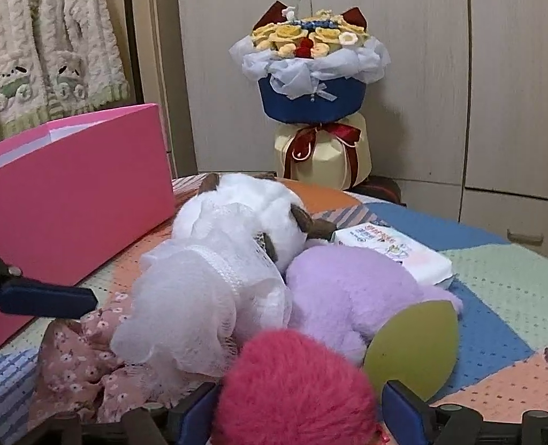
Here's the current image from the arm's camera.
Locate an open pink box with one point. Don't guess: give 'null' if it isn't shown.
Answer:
<43, 222>
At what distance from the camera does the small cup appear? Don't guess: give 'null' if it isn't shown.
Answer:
null
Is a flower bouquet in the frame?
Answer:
Yep
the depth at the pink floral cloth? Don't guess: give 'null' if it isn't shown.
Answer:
16.8 centimeters
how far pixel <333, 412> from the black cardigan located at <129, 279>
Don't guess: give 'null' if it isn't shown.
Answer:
null
